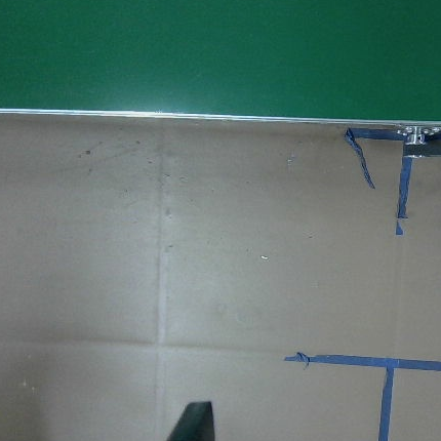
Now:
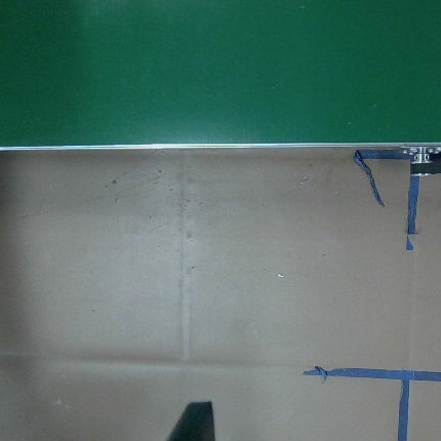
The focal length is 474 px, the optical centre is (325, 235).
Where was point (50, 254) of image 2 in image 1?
[17, 228]
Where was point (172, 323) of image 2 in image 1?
[148, 304]
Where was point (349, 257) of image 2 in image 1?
[336, 240]
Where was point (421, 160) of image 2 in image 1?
[415, 141]
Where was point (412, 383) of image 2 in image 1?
[397, 371]
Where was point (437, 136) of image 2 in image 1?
[436, 115]
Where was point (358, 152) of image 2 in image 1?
[350, 130]
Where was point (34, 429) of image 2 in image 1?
out of view
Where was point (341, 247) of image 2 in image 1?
[328, 230]
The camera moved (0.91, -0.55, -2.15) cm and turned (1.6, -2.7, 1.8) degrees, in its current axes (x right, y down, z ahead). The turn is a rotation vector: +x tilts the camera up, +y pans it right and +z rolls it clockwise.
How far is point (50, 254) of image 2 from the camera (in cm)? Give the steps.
Match in image 1: (17, 228)
Lens distortion: small
Without the rotation = (17, 228) rotated by (-1.6, 2.7, -1.8) degrees = (48, 250)
Shift in y = 250 - 254 = -4 px, too small to triangulate
Estimated depth ~ 54.1 cm
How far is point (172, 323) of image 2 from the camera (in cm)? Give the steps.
Match in image 1: (148, 304)
Lens distortion: small
Without the rotation = (148, 304) rotated by (-1.6, 2.7, -1.8) degrees = (175, 321)
Shift in x = 175 - 172 = 3 px, too small to triangulate
Estimated depth ~ 53.8 cm
